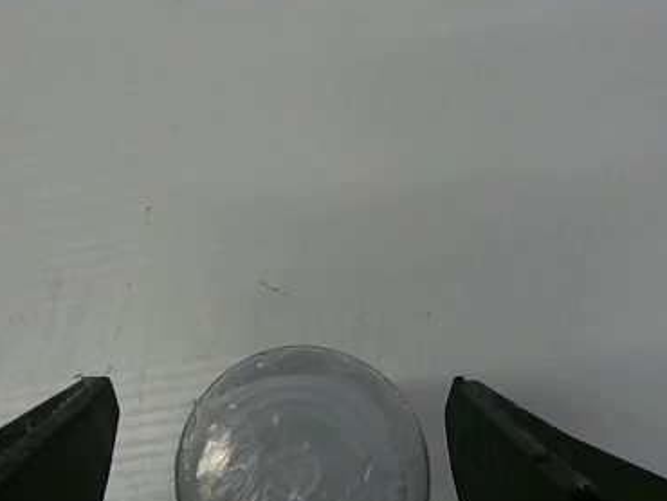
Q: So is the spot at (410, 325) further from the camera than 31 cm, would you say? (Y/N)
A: N
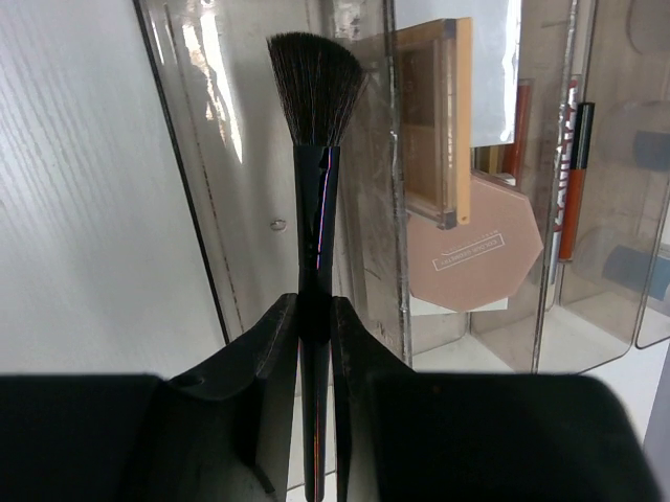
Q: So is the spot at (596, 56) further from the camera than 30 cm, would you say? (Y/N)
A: N
